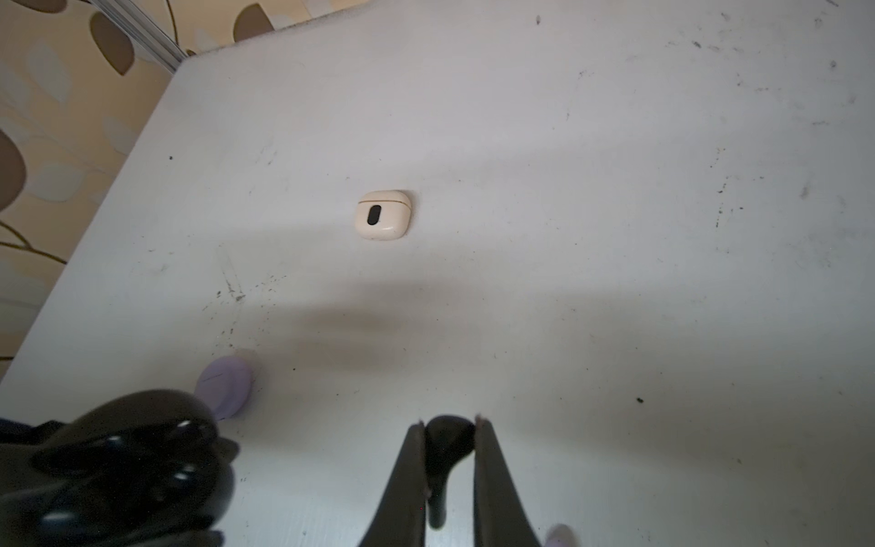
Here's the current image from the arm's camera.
Is the left half of the image free of the lavender charging case at pixel (226, 386)? No
For someone behind the camera facing the same way, is the lavender charging case at pixel (226, 386) on their right-hand side? No
